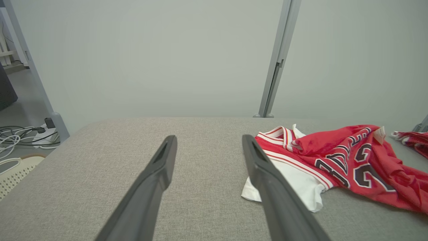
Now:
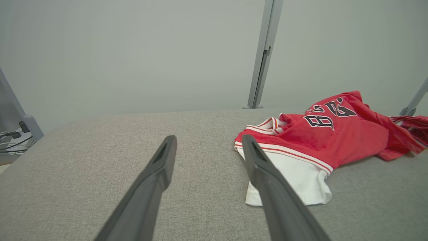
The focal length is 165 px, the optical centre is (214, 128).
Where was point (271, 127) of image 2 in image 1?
[279, 136]
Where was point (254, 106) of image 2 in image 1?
[265, 115]
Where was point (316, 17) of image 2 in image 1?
[329, 33]
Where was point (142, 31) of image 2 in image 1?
[164, 42]
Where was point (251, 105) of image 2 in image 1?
[262, 114]
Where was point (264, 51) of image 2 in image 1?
[277, 63]
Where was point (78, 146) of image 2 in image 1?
[108, 143]
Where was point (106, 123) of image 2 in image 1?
[131, 124]
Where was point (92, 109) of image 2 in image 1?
[114, 111]
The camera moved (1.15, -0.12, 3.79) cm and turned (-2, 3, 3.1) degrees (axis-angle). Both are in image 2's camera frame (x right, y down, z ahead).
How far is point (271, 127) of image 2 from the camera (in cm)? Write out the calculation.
Match in image 1: (279, 136)
Lens distortion: small
Without the rotation = (279, 136) rotated by (2, -3, -3.1) degrees = (269, 127)
Parallax in x = 269 − 271 = -2 px, too small to triangulate
Depth by eye ≈ 35.6 cm
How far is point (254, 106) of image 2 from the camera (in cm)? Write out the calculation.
Match in image 1: (265, 115)
Lens distortion: small
Without the rotation = (265, 115) rotated by (2, -3, -3.1) degrees = (255, 107)
Parallax in x = 255 − 254 = 1 px, too small to triangulate
Depth by eye ≈ 81.9 cm
